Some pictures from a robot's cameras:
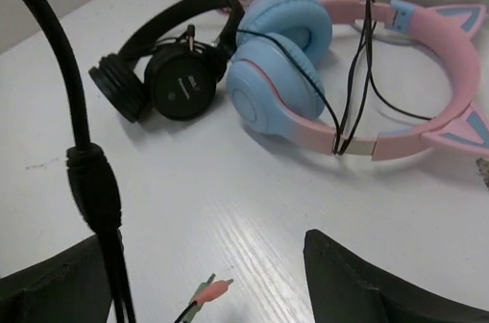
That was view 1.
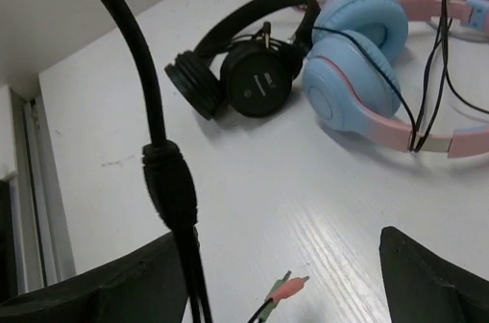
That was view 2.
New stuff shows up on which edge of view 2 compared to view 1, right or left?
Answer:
left
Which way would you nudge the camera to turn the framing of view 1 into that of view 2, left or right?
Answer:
left
